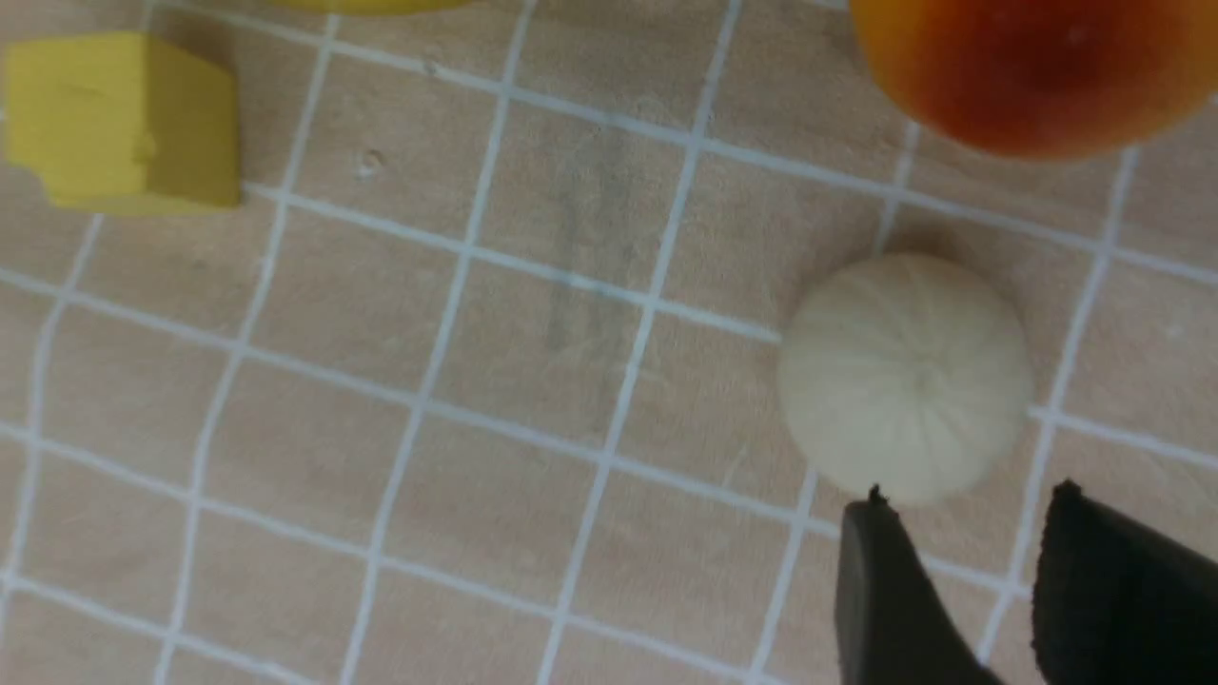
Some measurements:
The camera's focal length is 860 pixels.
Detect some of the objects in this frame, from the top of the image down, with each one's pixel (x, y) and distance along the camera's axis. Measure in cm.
1. orange red fruit: [1018, 78]; 15.7 cm
2. yellow object: [115, 123]; 20.1 cm
3. white round object: [909, 376]; 18.4 cm

